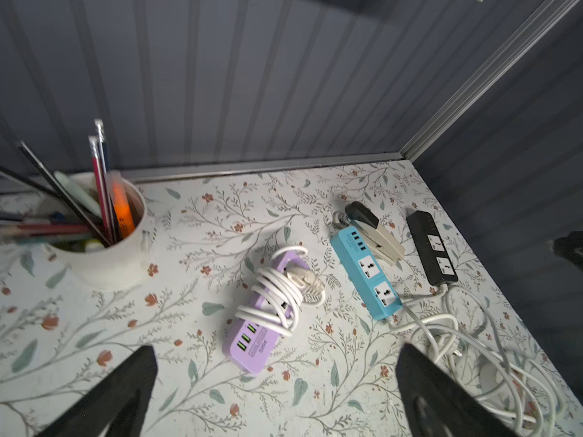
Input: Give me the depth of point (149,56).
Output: ~29.1 centimetres.
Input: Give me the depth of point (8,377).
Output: ~23.2 centimetres.
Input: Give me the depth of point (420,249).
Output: ~56.2 centimetres.
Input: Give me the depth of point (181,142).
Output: ~41.7 centimetres.
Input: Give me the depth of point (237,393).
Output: ~30.7 centimetres.
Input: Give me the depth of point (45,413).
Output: ~23.2 centimetres.
